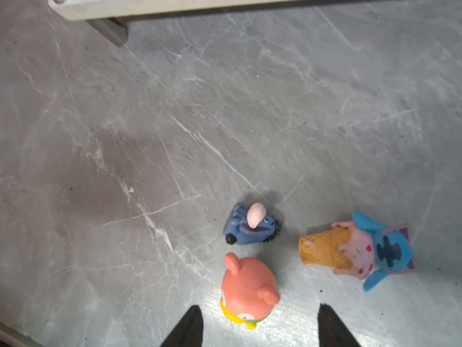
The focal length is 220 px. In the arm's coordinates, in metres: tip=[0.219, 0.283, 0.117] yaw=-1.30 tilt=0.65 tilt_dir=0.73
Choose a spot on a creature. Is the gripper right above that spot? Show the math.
Creature: pixel (250, 295)
Where the gripper would land: (295, 264)
Gap right in the picture ≈ -0.021 m
Gap up in the picture ≈ -0.009 m
Picture right, in the arm's axes = (cos(yaw), sin(yaw)) = (cos(-1.30), sin(-1.30)) = (0.267, -0.964)
Picture up, in the arm's axes = (-sin(yaw), cos(yaw)) = (0.964, 0.267)
Move = gap right × picture right + gap up × picture up = -0.021 × (0.267, -0.964) + (-0.009) × (0.964, 0.267) = (-0.014, 0.018) m
New position = tip + move = (0.219, 0.283) + (-0.014, 0.018) = (0.205, 0.301) m
Distance to move = √((-0.014)² + 0.018²) = 0.023 m
Lined up (within 0.02 m)? 0.023 ≥ 0.02, so no
